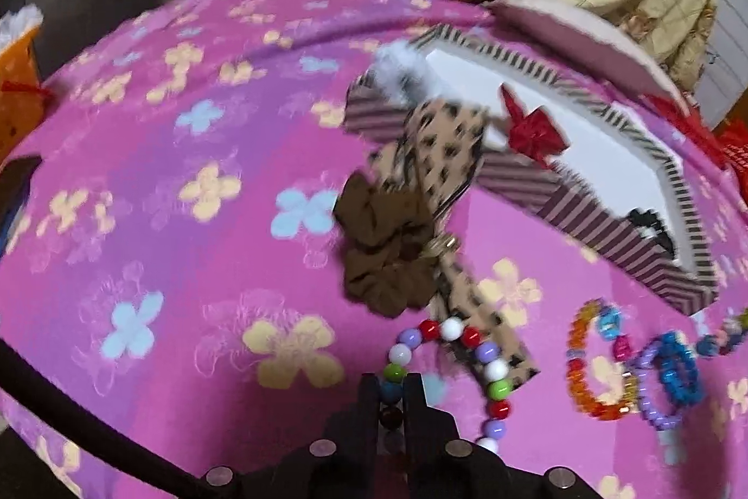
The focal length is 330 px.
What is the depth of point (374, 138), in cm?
20.8
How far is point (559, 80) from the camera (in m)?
0.29
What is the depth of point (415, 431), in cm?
8.5
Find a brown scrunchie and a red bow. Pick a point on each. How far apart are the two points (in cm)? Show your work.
Brown scrunchie: pixel (387, 228), depth ≈ 12.9 cm
Red bow: pixel (535, 135), depth ≈ 23.1 cm
Offset in the image plane ≈ 15.7 cm
Depth offset = 23.1 − 12.9 = 10.2 cm
Distance = √(offset in the image plane² + depth offset²) = √(15.7² + 10.2²) = 18.7 cm
